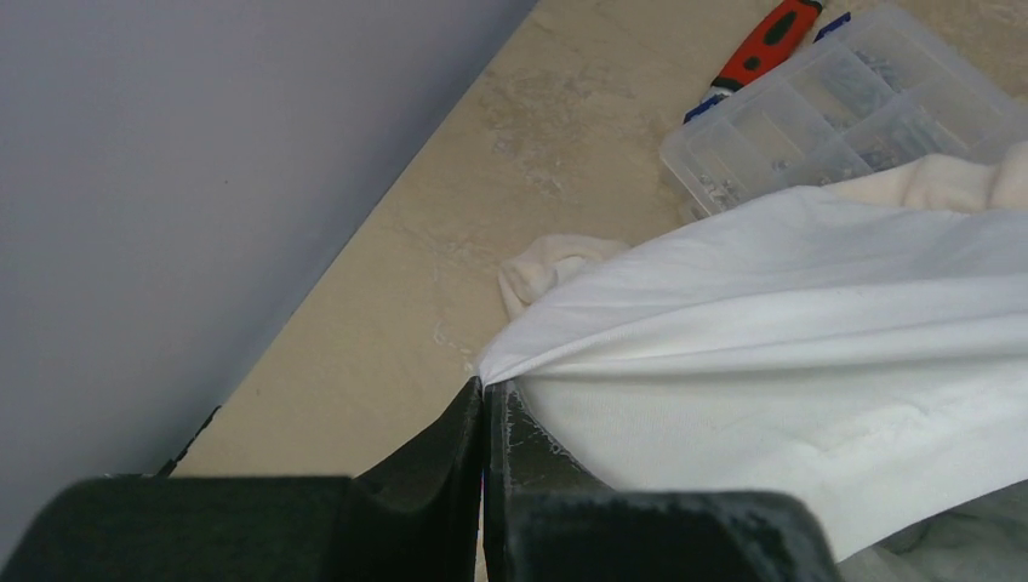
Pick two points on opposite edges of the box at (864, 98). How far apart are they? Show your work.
True size ≈ 21.1 cm
Edges: (669, 135), (984, 76)
Size in pixels = √((984 - 669)² + (135 - 76)²) = 320 px
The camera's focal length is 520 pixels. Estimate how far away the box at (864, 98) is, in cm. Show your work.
Depth = focal length · true size / size in pixels = 520 · 21.1 / 320 = 34.3 cm
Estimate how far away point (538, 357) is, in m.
0.140
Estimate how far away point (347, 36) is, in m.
0.339
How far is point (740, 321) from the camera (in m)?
0.151
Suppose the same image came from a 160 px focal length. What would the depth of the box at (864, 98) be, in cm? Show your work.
Depth = focal length · true size / size in pixels = 160 · 21.1 / 320 = 10.6 cm
